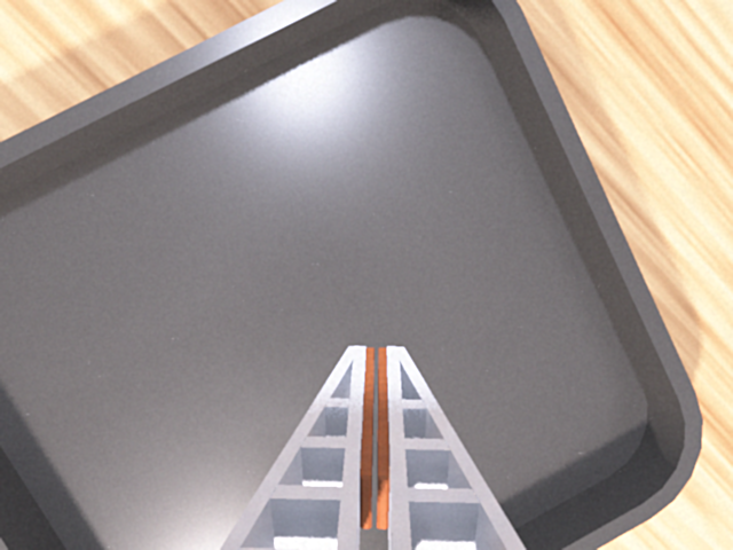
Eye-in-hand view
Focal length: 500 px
How much distance separates the camera from the tray near (310,246) in inches? Return JSON. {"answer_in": 7.7}
What's the camera's distance to the surface at (644,154) in inches? Return JSON. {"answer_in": 8.2}
Which sits closer to the camera, the surface at (192,331) or the surface at (162,65), in this frame? Return JSON. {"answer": "surface at (162,65)"}
camera to the surface at (17,416) distance pls
Answer in inches. Return JSON. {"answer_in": 7.5}
